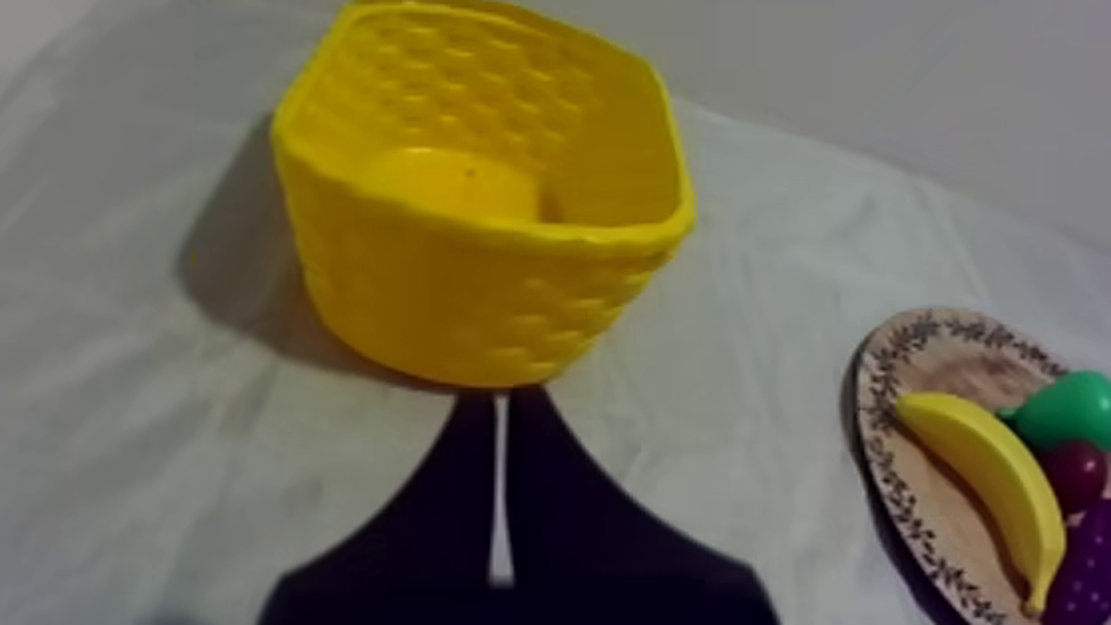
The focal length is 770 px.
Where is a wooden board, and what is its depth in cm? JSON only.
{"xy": [938, 349], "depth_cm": 48.2}
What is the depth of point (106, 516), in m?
0.275
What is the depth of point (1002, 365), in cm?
48.8
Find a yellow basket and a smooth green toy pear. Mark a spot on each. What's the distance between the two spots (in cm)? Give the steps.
Yellow basket: at (484, 168), depth ≈ 52.4 cm
Smooth green toy pear: at (1074, 409), depth ≈ 39.8 cm
Offset across the image ≈ 42.9 cm
Depth offset = 52.4 - 39.8 = 12.6 cm
Distance = √(offset across the image² + depth offset²) = √(42.9² + 12.6²) = 44.7 cm
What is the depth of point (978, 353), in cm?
49.0
